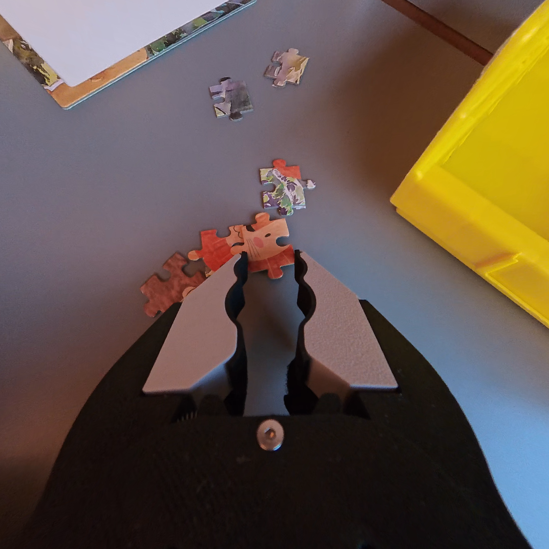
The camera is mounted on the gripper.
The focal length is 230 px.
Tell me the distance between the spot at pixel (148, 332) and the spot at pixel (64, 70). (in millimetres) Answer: 271 millimetres
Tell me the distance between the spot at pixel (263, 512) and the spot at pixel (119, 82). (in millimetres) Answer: 293 millimetres
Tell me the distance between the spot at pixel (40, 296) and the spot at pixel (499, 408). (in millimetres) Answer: 292 millimetres
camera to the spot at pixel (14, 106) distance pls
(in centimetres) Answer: 19.0 centimetres
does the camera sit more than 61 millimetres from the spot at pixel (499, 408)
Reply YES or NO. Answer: YES
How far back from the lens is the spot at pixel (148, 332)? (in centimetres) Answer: 8.1 centimetres
